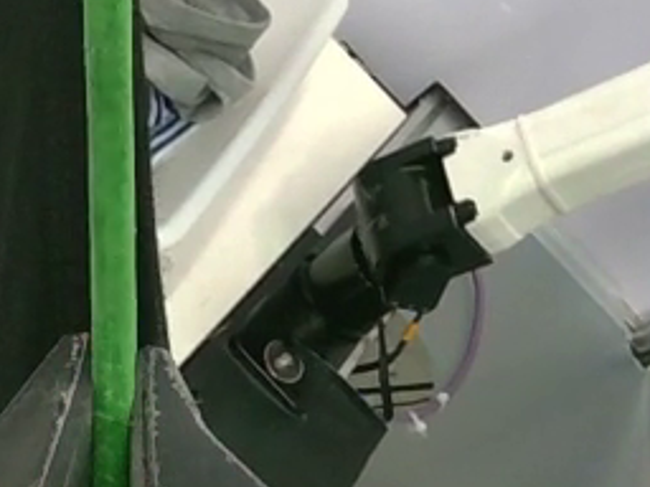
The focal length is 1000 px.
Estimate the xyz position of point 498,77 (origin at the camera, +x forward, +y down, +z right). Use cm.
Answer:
(92.1, -14.7, 14.9)

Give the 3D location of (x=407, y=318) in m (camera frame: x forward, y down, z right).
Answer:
(0.761, 0.055, 0.058)

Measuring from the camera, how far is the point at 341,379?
0.684 m

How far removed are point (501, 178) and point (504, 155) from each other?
0.014m

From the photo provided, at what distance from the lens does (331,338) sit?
2.277 feet

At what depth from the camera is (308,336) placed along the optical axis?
684 mm

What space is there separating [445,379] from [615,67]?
0.307 meters

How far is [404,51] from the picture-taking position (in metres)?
0.943

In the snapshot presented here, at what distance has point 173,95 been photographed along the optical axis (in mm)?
621

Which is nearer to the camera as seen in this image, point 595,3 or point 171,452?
point 171,452

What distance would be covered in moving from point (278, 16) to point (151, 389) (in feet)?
2.159

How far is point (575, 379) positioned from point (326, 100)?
310 mm

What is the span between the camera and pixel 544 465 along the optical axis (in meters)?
0.794

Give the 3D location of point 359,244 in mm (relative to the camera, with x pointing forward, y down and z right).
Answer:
(668, 1, 20)

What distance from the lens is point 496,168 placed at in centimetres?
59.8

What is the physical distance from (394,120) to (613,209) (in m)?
0.208

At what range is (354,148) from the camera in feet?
2.773

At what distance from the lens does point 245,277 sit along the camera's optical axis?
69.4cm

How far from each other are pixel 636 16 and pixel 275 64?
0.330 metres

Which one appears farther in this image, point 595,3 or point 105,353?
point 595,3
